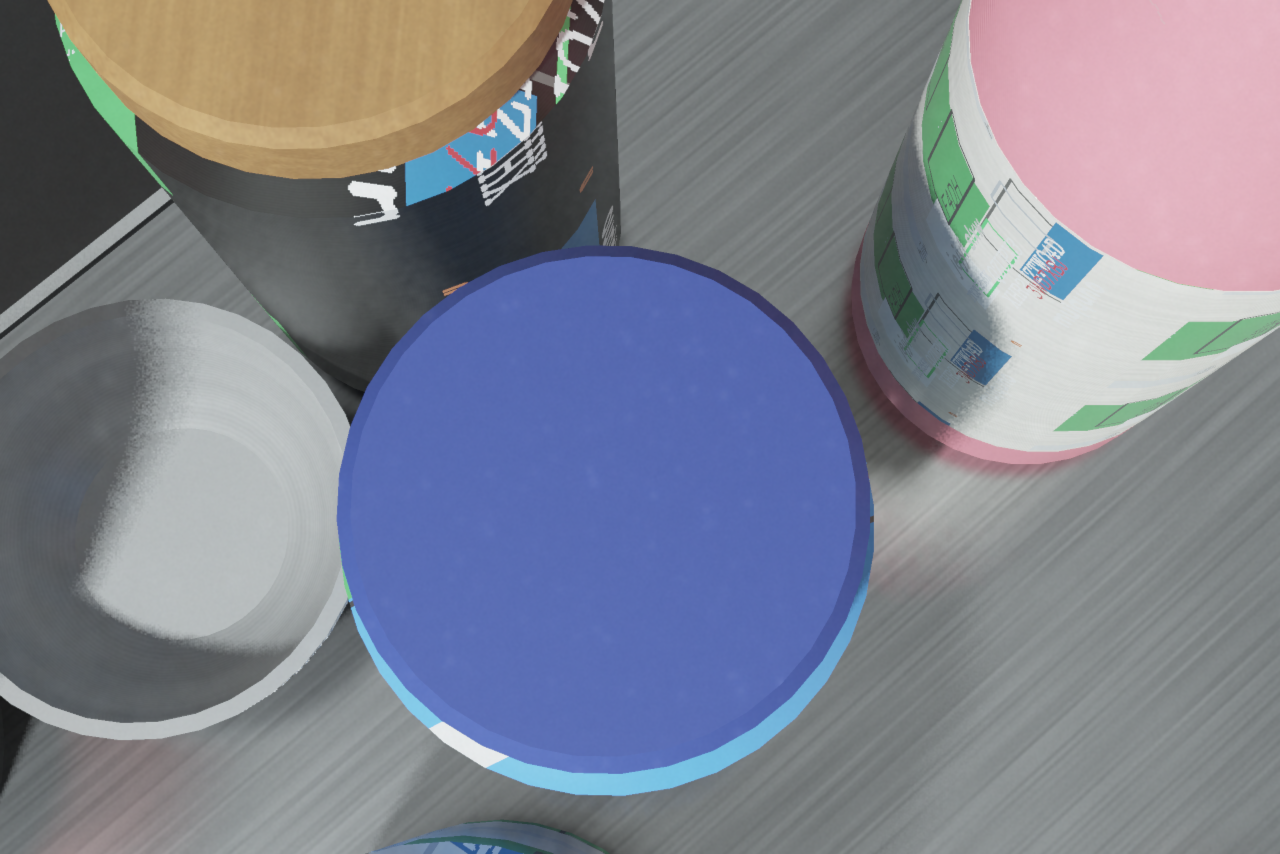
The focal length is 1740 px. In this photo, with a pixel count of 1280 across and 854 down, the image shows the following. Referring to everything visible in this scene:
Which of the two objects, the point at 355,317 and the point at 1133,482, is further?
the point at 1133,482

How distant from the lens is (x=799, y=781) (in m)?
0.340

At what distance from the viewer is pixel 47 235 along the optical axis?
3.330ft

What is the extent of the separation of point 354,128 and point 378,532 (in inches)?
1.93

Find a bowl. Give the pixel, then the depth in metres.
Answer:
(163,518), 0.346 metres

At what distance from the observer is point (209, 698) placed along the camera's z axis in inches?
12.83

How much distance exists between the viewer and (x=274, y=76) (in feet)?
0.696

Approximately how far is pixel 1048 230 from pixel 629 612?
7.6 cm

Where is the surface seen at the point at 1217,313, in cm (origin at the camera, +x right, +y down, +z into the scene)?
(7.7, -1.5, 23.3)

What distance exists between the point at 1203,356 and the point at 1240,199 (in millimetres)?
67

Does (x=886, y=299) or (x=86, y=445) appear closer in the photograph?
(x=886, y=299)

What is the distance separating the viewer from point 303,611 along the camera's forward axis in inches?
13.17

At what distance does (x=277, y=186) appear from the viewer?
227mm

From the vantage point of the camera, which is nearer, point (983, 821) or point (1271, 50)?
point (1271, 50)

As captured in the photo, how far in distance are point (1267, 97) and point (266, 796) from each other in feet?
0.767

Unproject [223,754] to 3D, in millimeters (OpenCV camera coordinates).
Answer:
(-82, 64, 341)

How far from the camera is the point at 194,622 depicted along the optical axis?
13.48 inches

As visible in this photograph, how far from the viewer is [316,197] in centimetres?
22.8
